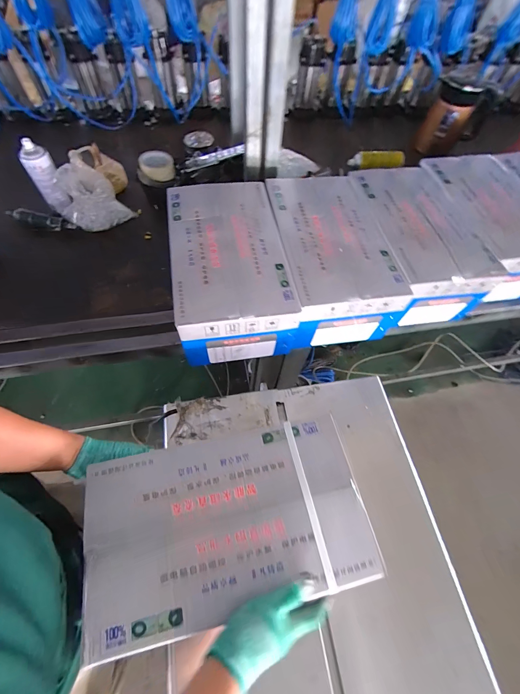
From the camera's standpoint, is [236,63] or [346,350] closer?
[236,63]

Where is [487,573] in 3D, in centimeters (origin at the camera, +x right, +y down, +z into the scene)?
(97.0, 96.5, 125.1)

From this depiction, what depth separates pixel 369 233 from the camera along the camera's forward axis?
2.152ft

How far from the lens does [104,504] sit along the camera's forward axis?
423 millimetres

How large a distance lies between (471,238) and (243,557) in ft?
2.604

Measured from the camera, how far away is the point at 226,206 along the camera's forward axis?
65.6 centimetres

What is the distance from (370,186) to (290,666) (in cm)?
100.3

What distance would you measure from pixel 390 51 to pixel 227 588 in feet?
5.168

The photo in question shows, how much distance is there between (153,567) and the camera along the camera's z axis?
0.392 metres

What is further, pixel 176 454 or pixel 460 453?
pixel 460 453

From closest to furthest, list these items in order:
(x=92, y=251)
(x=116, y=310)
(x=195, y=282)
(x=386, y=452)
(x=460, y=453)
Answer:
(x=195, y=282) → (x=386, y=452) → (x=116, y=310) → (x=92, y=251) → (x=460, y=453)

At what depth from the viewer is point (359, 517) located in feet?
1.416

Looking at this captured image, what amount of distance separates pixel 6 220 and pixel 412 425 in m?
1.787

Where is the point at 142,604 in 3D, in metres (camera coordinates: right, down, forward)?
(-0.149, 0.327, 0.374)

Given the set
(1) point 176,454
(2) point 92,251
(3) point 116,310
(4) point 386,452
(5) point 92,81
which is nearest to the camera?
(1) point 176,454

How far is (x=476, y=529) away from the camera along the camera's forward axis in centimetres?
132.0

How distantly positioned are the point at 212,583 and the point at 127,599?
4.27 inches

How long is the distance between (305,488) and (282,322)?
0.286 meters

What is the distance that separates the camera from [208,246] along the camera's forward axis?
1.957ft

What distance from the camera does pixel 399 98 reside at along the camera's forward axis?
115.5 centimetres

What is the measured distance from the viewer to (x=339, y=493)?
43.8 centimetres

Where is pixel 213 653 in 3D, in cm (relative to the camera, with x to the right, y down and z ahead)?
(-5.3, 35.4, 33.8)
